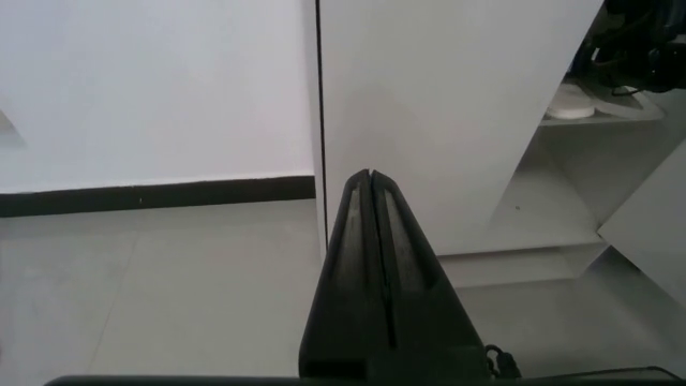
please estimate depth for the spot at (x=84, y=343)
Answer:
21.5 inches.
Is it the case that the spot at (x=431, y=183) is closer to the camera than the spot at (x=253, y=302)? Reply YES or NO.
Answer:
YES.
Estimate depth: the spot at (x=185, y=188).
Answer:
26.2 inches.
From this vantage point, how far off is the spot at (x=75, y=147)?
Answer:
23.3 inches.
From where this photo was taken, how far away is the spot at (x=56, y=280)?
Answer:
23.9 inches.
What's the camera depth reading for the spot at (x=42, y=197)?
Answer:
25.6 inches.
